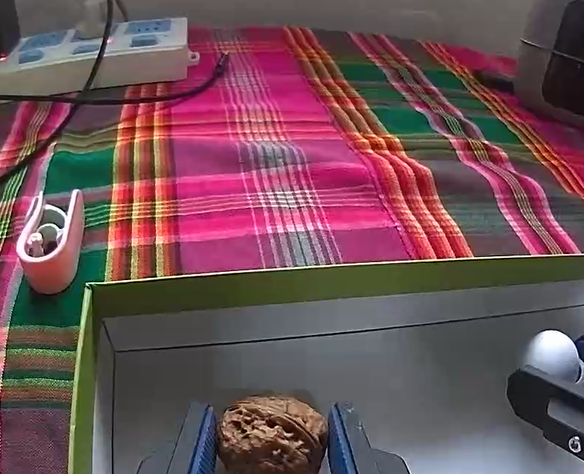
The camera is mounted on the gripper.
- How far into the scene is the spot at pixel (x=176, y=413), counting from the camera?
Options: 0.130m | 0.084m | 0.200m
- 0.130m
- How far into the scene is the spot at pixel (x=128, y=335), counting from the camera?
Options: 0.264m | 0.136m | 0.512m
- 0.136m
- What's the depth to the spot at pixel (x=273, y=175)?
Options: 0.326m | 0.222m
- 0.222m
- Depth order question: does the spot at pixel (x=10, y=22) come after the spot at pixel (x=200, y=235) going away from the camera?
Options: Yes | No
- Yes
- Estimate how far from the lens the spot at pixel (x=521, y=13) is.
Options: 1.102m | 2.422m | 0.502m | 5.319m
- 0.502m
